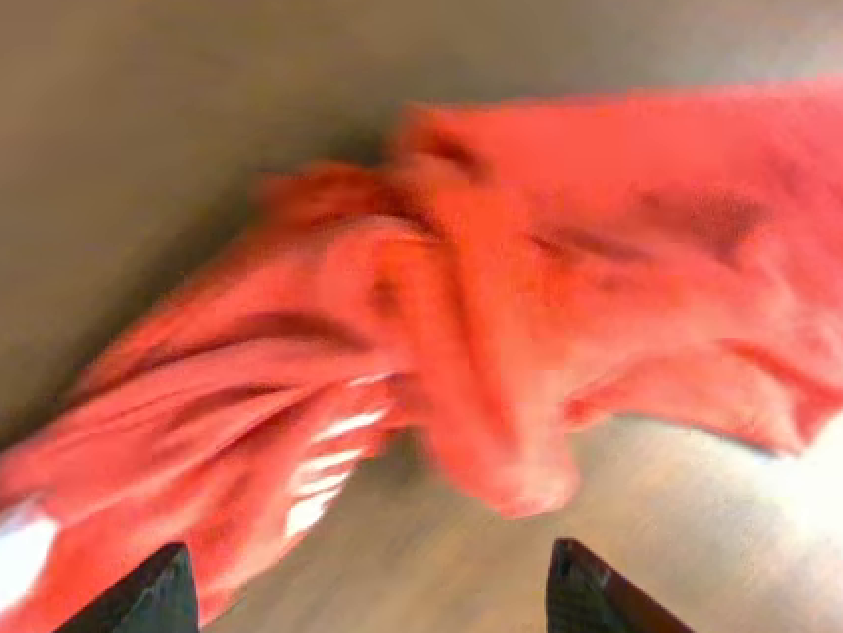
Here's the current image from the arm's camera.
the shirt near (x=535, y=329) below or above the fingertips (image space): above
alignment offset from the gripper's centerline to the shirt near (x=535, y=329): 7 centimetres to the right, 4 centimetres down
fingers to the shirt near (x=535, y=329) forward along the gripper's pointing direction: 18 centimetres
